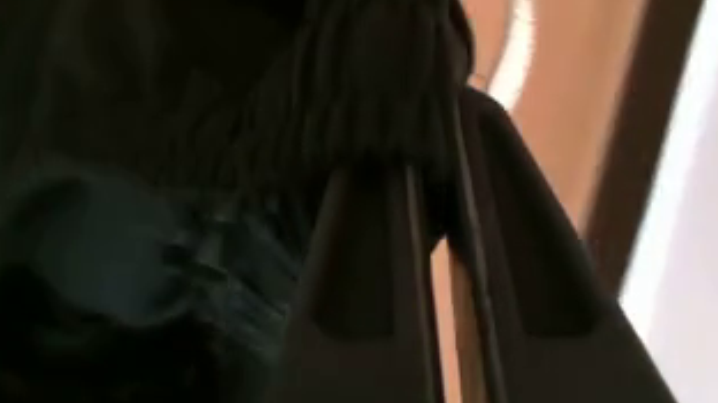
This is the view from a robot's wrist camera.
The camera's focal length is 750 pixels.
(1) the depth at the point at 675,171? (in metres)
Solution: around 0.794 meters
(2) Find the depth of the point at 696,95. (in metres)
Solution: around 0.778 meters
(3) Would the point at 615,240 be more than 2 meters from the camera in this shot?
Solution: nope
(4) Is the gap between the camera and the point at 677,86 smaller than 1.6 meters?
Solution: yep
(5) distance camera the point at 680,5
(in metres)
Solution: around 0.815 meters
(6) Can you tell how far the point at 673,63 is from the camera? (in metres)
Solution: around 0.811 meters
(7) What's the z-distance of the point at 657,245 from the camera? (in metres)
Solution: around 0.802 meters
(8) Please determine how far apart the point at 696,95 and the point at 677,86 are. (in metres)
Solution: around 0.030 meters
